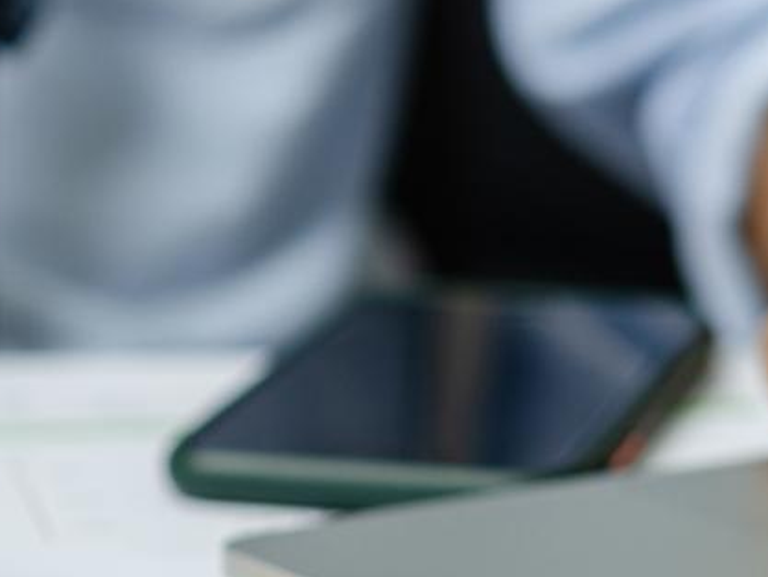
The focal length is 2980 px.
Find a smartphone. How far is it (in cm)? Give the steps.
Position in the image: (448, 397)
Edge pixels: (172, 456), (706, 345)
Apparent size = √((706 - 172)² + (456 - 345)²) = 545 px
Physical size ≈ 13.2 cm
Distance from the camera = focal length · physical size / apparent size = 2980 · 13.2 / 545 = 72.2 cm
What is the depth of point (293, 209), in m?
1.01
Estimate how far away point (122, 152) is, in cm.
95.4
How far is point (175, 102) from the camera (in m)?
0.96
